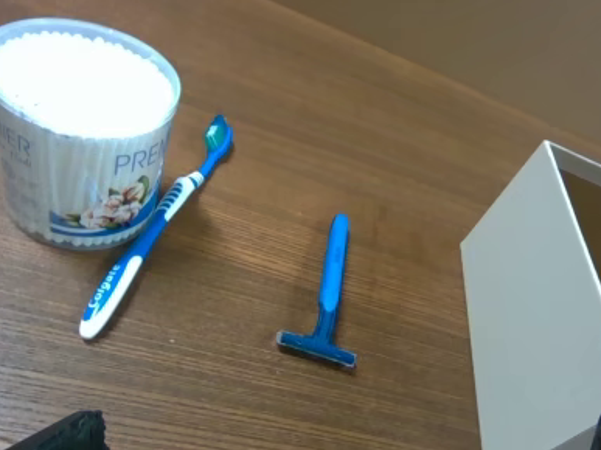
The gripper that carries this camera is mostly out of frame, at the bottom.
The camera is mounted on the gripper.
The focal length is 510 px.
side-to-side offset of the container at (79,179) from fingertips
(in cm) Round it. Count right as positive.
-12
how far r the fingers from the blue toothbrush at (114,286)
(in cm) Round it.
19
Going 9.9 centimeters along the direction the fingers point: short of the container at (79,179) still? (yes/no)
Yes
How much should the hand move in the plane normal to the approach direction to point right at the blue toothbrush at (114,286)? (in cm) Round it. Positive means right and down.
[-11, 5]
